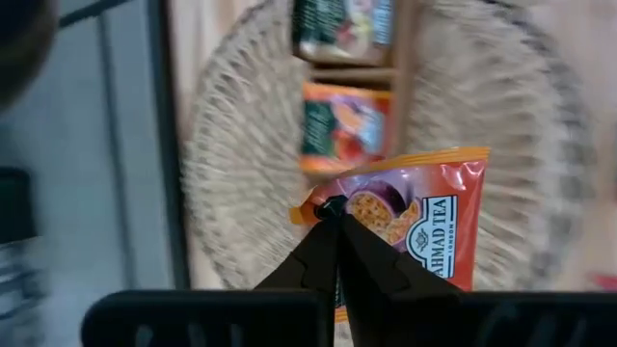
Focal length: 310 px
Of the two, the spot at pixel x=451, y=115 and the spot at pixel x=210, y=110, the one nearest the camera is the spot at pixel x=451, y=115.
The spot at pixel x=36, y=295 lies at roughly 209 cm from the camera.
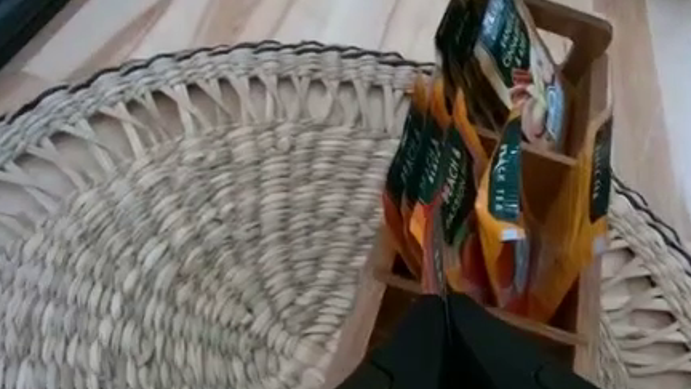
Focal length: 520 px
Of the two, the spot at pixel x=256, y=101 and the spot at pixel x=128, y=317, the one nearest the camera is the spot at pixel x=128, y=317.
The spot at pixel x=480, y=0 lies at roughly 21 cm from the camera.
